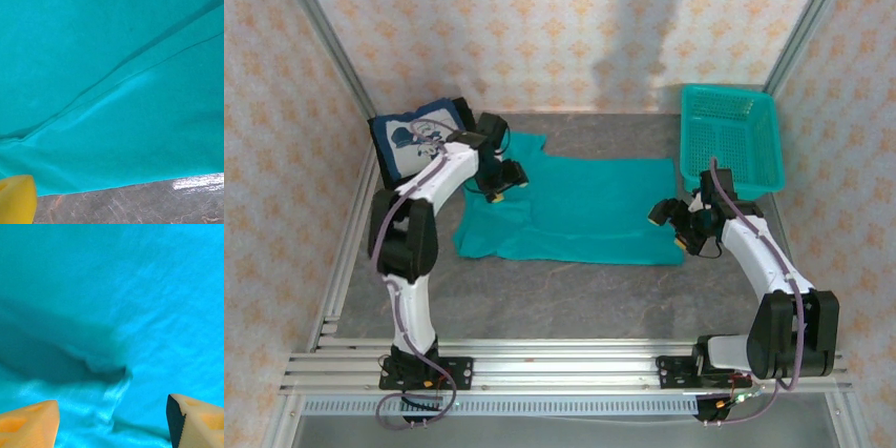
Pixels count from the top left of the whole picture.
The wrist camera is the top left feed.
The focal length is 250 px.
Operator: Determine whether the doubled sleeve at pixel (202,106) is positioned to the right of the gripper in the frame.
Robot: yes
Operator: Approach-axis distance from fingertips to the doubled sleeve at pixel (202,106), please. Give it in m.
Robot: 0.088
